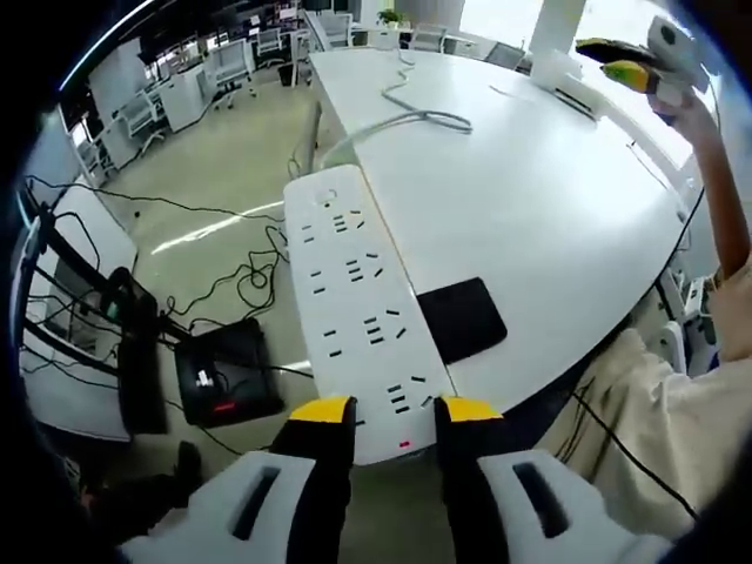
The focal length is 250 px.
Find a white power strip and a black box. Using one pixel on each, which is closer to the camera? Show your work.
White power strip: at (358, 306), depth: about 14.9 cm
Black box: at (223, 370), depth: about 72.1 cm
Comparison: 14.9 < 72.1
Closer to the camera: white power strip
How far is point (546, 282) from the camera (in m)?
0.19
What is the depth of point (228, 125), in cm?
171.0
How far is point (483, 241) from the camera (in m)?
0.20
